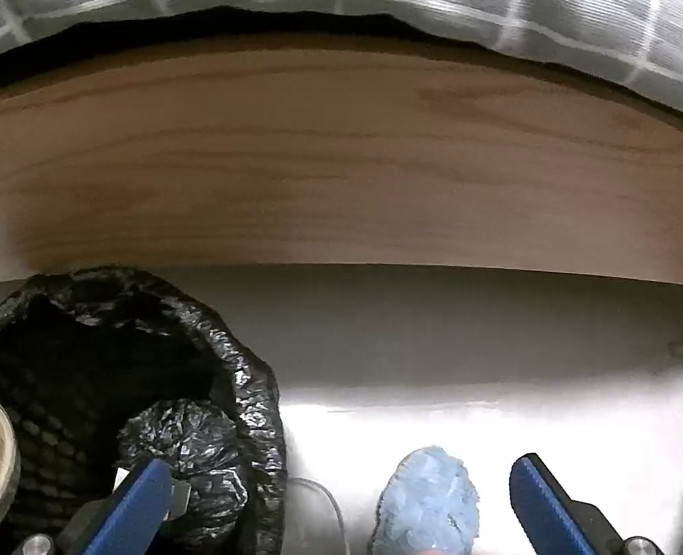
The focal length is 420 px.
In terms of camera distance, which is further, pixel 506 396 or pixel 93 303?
pixel 506 396

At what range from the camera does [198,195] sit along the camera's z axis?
0.20 meters

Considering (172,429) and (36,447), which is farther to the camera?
(172,429)

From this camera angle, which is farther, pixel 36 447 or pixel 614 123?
pixel 36 447

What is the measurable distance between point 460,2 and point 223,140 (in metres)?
0.11

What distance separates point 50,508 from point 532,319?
619 mm

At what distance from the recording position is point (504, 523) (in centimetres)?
42.5

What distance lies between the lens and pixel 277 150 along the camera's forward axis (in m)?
0.18

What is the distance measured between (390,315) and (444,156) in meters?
0.35

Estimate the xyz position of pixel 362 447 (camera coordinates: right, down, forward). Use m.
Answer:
(0.025, 0.195, 0.456)

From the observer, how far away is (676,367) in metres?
0.53

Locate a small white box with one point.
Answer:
(181, 493)

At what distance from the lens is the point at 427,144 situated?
0.585 feet

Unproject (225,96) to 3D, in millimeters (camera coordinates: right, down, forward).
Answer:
(-44, -71, 147)

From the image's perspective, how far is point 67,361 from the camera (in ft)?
0.99

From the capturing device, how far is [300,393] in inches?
18.74

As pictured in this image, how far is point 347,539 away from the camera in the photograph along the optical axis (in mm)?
411

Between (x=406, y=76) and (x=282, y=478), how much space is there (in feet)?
0.69
